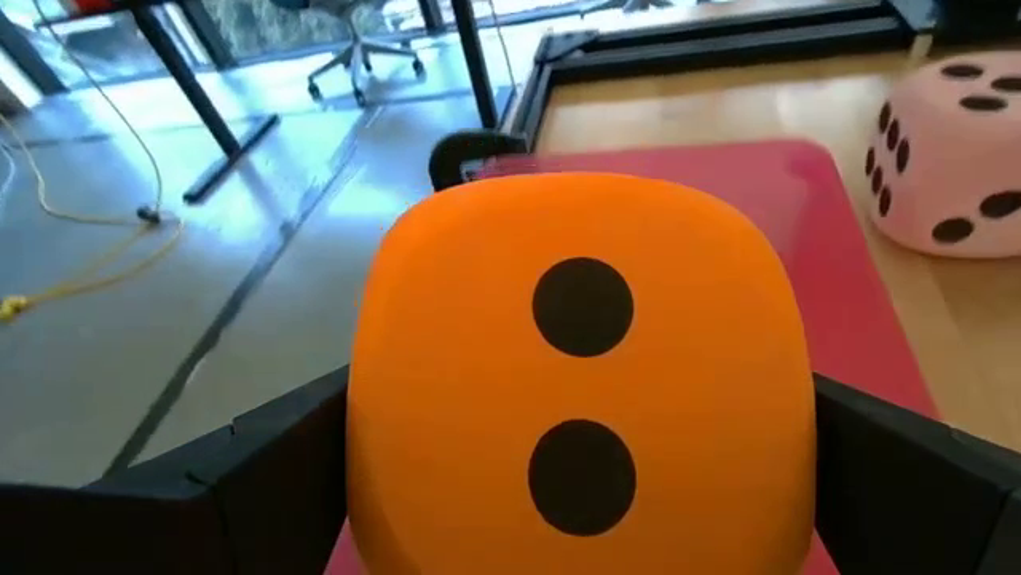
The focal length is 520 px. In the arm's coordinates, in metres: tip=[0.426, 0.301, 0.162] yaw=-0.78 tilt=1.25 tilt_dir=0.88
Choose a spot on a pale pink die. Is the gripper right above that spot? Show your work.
Pale pink die: at (945, 150)
Spot straight below the gripper: (563, 384)
Error right in the image ≈ 0.173 m
Error up in the image ≈ 0.145 m
Image right, in the arm's axes = (cos(yaw), sin(yaw)) = (cos(-0.78), sin(-0.78)) = (0.711, -0.703)
Image up, in the arm's axes = (-sin(yaw), cos(yaw)) = (0.703, 0.711)
Move = error right × image right + error up × image up = 0.173 × (0.711, -0.703) + 0.145 × (0.703, 0.711) = (0.225, -0.019) m
Target = tip + move = (0.426, 0.301) + (0.225, -0.019) = (0.651, 0.282) m
Length of the move = √(0.225² + (-0.019)²) = 0.226 m
Lined up (within 0.02 m)? 0.226 ≥ 0.02, so no
